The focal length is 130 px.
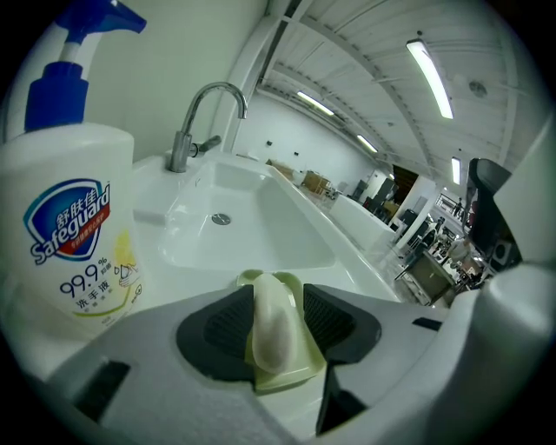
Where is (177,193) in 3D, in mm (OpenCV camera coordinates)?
(-205, -57, 231)

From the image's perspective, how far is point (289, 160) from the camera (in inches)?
202.67

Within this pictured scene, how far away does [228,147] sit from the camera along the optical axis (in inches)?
92.84

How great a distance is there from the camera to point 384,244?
251.1cm

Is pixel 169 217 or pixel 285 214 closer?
pixel 169 217

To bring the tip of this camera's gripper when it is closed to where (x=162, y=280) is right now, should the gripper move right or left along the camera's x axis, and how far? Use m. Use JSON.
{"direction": "left", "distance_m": 0.140}

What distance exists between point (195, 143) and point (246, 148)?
5.10 m

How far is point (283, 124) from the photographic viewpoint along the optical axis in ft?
14.21

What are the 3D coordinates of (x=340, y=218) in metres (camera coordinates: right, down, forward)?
(1.612, -0.054, 3.142)

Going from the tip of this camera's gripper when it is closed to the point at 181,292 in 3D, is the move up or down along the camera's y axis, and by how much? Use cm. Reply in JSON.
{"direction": "down", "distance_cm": 2.7}

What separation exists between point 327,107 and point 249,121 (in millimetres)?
2724

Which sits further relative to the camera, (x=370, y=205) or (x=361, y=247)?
(x=370, y=205)

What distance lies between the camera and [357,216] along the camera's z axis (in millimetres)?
2700

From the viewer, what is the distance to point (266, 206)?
0.60 meters

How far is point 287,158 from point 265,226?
5.28 meters

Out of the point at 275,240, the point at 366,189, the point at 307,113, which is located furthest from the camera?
the point at 366,189

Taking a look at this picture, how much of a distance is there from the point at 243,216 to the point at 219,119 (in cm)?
150.4

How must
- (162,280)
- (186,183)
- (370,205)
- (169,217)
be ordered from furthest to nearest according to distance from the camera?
(370,205) > (186,183) > (169,217) > (162,280)

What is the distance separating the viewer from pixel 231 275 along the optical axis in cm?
15.9

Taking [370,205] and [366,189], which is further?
[366,189]

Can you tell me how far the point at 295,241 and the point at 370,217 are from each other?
9.150ft

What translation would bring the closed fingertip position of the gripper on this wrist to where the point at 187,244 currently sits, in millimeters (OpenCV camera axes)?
(-237, 8, 184)

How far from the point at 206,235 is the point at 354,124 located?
5602mm

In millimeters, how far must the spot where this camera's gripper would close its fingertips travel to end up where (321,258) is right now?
233

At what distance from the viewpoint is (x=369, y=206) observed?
4.84m

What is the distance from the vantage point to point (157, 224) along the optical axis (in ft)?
0.55

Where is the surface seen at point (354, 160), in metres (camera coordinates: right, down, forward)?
(3.739, -2.897, 5.410)
